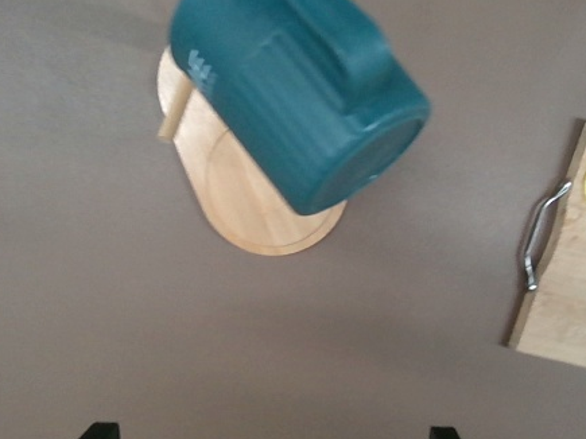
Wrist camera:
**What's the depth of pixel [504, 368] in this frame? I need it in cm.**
approximately 52.9 centimeters

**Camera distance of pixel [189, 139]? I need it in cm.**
approximately 46.1 centimeters

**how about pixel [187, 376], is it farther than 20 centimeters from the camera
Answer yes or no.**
yes

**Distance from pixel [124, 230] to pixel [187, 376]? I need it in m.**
approximately 0.149 meters

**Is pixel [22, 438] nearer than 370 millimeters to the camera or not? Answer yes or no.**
no

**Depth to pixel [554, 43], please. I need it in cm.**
approximately 49.8 centimeters

